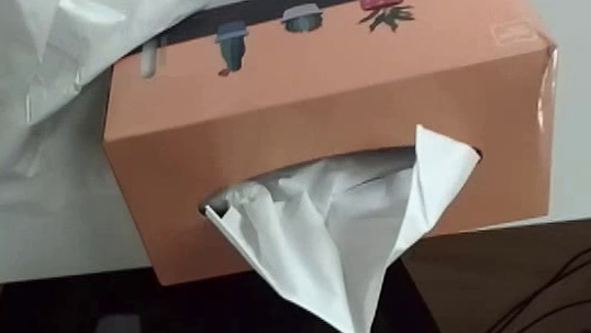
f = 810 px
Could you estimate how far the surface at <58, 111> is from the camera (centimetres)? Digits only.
53.6
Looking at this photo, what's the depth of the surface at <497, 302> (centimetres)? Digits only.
186.5
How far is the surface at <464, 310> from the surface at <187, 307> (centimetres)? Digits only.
118.6
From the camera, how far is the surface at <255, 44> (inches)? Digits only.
18.4
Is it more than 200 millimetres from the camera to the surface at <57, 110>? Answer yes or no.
Yes
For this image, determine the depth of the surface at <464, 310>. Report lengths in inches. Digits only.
74.0
